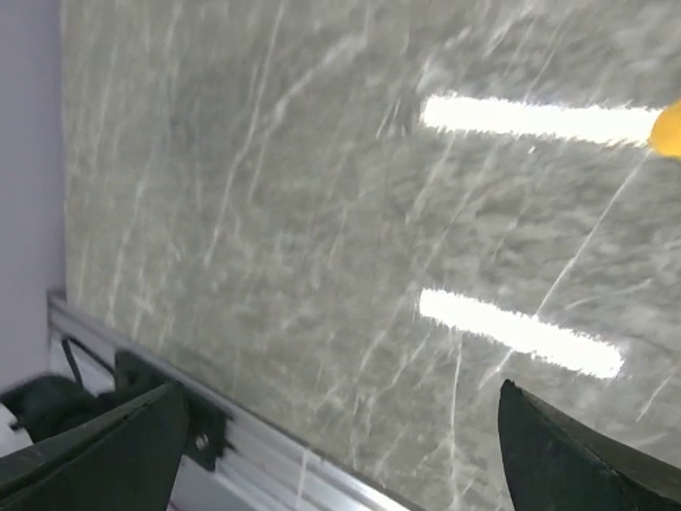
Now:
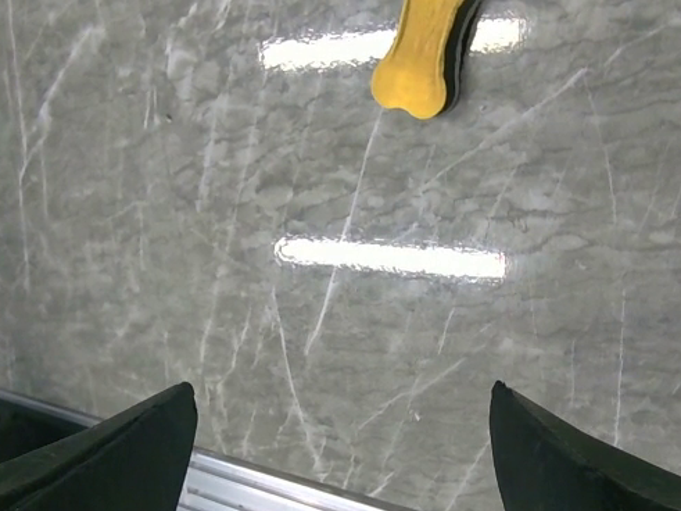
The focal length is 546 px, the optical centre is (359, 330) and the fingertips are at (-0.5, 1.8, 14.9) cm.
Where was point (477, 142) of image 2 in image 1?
out of view
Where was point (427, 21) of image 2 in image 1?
out of view
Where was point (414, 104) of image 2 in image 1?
out of view
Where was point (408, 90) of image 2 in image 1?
out of view
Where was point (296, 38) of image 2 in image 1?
[568, 74]
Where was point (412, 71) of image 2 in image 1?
out of view
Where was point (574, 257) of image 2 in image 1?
out of view
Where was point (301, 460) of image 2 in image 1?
[437, 496]
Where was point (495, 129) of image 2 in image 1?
out of view
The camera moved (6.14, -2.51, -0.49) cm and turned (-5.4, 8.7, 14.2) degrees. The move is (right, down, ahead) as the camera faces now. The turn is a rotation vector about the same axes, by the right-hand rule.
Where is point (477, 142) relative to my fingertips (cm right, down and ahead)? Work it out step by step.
Same point in image 1: out of view, so can't triangulate
Depth by eye ≈ 26.5 cm
Right of the camera = (x - centre x) · depth / focal length = (477 - 359) · 26.5 / 546 = 5.7 cm
Down from the camera = (y - centre y) · depth / focal length = (142 - 330) · 26.5 / 546 = -9.1 cm
From the fingertips = (right, down, depth) - fingertips = (5.7, -9.1, 26.5) - (-0.5, 1.8, 14.9) = (6.2, -10.9, 11.6) cm
Would closing now pinch that exact spot? no
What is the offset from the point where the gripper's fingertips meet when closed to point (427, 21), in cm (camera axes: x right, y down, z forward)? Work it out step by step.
Same point in image 1: out of view, so can't triangulate
Depth by eye ≈ 23.9 cm
Right of the camera ≈ 3.0 cm
Down from the camera ≈ -13.7 cm
From the fingertips = (right, down, depth) - fingertips = (3.0, -13.7, 23.9) - (-0.5, 1.8, 14.9) = (3.5, -15.5, 9.0) cm
Would closing now pinch that exact spot? no
